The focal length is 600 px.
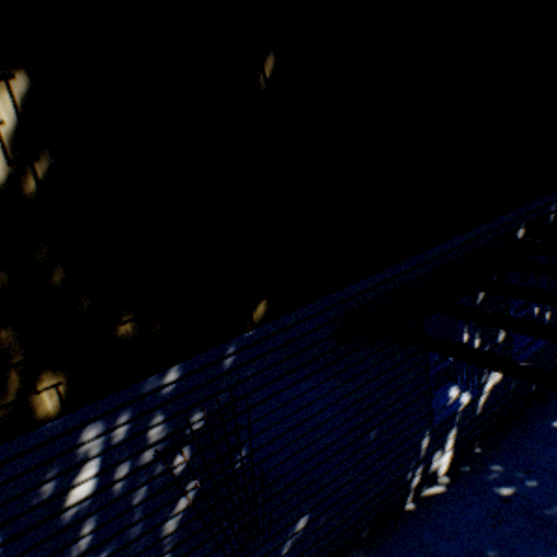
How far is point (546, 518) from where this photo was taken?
295 inches

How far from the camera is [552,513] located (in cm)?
757

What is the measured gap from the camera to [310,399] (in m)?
6.73

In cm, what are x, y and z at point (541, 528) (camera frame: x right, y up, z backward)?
(340, -323, -737)

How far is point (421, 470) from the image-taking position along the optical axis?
27.2ft

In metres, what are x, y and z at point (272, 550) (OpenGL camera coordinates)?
(-0.04, -3.11, -6.75)

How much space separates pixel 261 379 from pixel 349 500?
237cm

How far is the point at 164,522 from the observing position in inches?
229

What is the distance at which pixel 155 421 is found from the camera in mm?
5569

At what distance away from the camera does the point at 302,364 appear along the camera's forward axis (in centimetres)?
657

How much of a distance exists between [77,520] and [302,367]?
2645mm

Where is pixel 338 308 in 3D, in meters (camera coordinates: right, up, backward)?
(0.71, -0.36, -6.77)

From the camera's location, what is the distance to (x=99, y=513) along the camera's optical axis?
538 cm

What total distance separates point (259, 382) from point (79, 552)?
7.32ft

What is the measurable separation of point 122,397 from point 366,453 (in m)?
3.50

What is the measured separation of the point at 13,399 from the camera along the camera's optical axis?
4783mm
